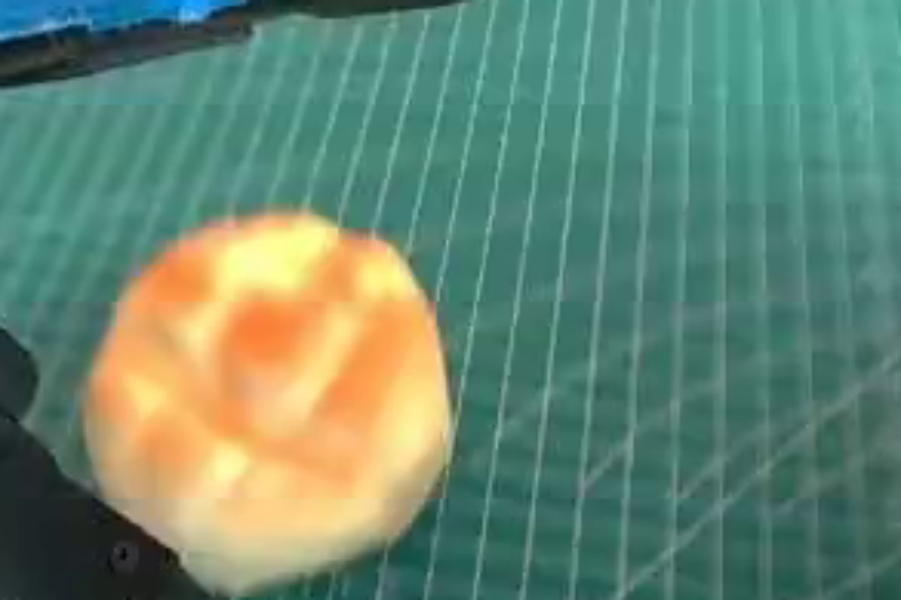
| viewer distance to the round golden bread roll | 0.230 m. |
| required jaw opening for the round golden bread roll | 0.072 m. |
